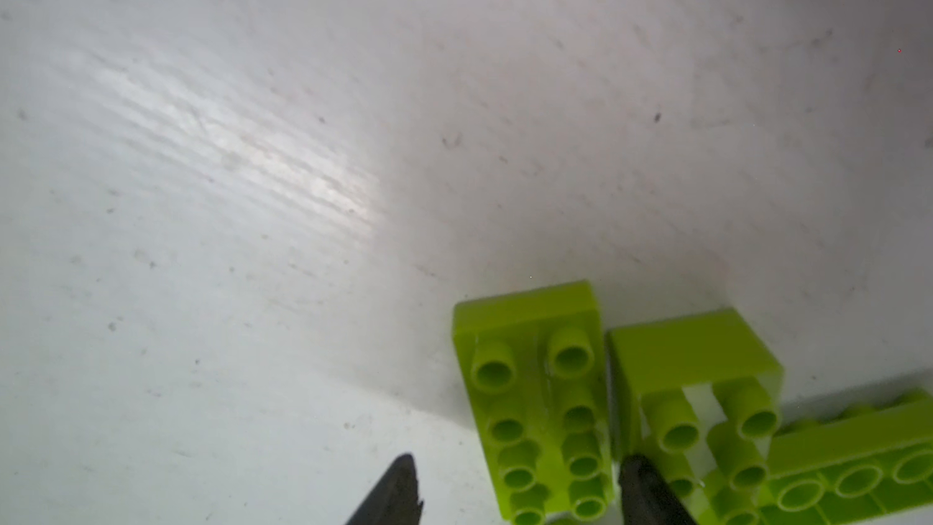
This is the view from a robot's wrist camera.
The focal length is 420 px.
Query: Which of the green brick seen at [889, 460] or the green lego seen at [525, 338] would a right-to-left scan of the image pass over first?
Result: the green brick
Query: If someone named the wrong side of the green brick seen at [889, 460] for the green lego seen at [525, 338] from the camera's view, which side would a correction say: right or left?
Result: left
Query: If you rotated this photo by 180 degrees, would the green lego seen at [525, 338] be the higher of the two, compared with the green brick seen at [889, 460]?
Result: no
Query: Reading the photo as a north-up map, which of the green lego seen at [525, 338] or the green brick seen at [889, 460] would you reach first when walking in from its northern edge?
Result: the green lego
